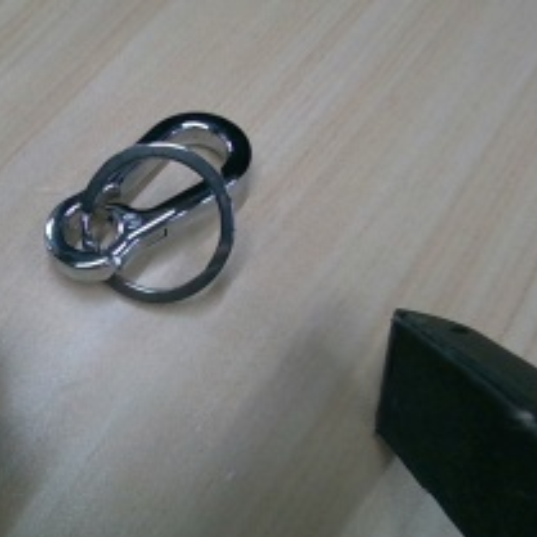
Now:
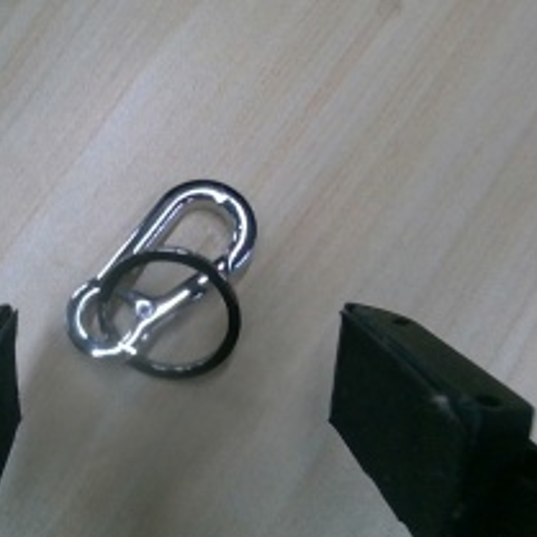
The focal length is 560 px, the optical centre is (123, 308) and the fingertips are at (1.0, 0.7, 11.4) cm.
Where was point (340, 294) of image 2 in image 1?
[344, 231]
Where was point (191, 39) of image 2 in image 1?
[188, 7]
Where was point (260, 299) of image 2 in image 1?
[258, 232]
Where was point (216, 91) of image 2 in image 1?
[212, 47]
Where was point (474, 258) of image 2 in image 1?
[485, 201]
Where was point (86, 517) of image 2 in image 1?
[53, 457]
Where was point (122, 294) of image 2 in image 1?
[106, 206]
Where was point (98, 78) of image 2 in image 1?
[98, 34]
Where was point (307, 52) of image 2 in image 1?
[300, 20]
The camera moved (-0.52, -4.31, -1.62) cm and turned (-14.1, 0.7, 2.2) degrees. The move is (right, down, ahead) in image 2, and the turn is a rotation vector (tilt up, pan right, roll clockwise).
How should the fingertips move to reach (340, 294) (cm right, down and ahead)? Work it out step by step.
Match in image 1: (344, 231)
Lens distortion: small
Corrected for the turn = (344, 231) rotated by (14.1, -0.7, -2.2) degrees = (345, 74)
Disparity in y = 74 - 294 = -220 px
Pixels from centre = 74 - 308 = -234 px
Depth = (focal length * move down - pixels from centre * move ahead) / disparity = (560 * (-4.31) - (-234) * (-1.62)) / (-220) = (-2413.6 - 379.08) / (-220) = -2792.68 / (-220) = 12.7 cm
Right of the camera = (x - centre x) * depth / focal length = (340 - 123) * 12.7 / 560 = 4.9 cm
Down from the camera = (y - centre y) * depth / focal length = (294 - 308) * 12.7 / 560 = -0.3 cm
Offset = (right, down, depth) - fingertips = (4.9, -0.3, 12.7) - (1.0, 0.7, 11.4) = (3.9, -1.0, 1.3) cm
Between the fingers? no
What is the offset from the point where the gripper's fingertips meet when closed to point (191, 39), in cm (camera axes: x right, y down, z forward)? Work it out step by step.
Match in image 1: (188, 7)
Lens distortion: small
Corrected for the turn = (188, 7) rotated by (14.1, -0.7, -2.2) degrees = (176, -205)
Disparity in y = -205 - 39 = -244 px
Pixels from centre = -205 - 308 = -513 px
Depth = (focal length * move down - pixels from centre * move ahead) / disparity = (560 * (-4.31) - (-513) * (-1.62)) / (-244) = (-2413.6 - 831.06) / (-244) = -3244.66 / (-244) = 13.3 cm
Right of the camera = (x - centre x) * depth / focal length = (191 - 123) * 13.3 / 560 = 1.6 cm
Down from the camera = (y - centre y) * depth / focal length = (39 - 308) * 13.3 / 560 = -6.4 cm
Offset = (right, down, depth) - fingertips = (1.6, -6.4, 13.3) - (1.0, 0.7, 11.4) = (0.6, -7.1, 1.9) cm
Between the fingers? no
